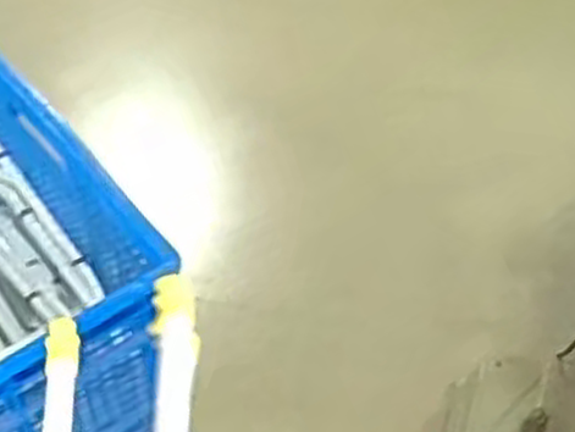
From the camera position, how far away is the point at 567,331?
1860mm

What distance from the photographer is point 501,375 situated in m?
1.703

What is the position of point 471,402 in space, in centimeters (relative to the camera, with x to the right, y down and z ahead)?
(32.6, 32.9, 167.4)

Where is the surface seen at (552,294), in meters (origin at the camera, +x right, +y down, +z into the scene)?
(0.537, 0.160, 1.908)

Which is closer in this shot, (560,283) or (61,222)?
(61,222)

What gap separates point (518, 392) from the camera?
5.402 ft

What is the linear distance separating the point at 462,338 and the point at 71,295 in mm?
922

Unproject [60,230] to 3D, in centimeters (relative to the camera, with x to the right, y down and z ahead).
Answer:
(-32.5, 2.0, 138.0)

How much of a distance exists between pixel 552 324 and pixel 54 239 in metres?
1.008

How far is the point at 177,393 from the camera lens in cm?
57.4

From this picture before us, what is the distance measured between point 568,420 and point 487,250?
0.726 metres

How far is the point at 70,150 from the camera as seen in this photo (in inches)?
47.58

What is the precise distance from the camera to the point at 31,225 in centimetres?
140.6

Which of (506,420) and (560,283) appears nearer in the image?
(506,420)

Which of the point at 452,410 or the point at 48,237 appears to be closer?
the point at 48,237

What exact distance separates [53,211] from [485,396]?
0.811 metres

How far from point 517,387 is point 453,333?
14.19 inches

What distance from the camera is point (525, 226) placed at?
2088 mm

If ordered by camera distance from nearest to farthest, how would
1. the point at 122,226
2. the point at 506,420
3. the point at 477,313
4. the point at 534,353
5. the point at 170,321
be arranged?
the point at 170,321
the point at 122,226
the point at 506,420
the point at 534,353
the point at 477,313

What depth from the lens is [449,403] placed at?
1725mm

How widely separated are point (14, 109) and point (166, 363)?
0.811 meters

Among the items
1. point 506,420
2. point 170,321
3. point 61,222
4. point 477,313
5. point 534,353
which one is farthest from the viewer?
point 477,313

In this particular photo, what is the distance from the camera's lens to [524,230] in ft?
6.810
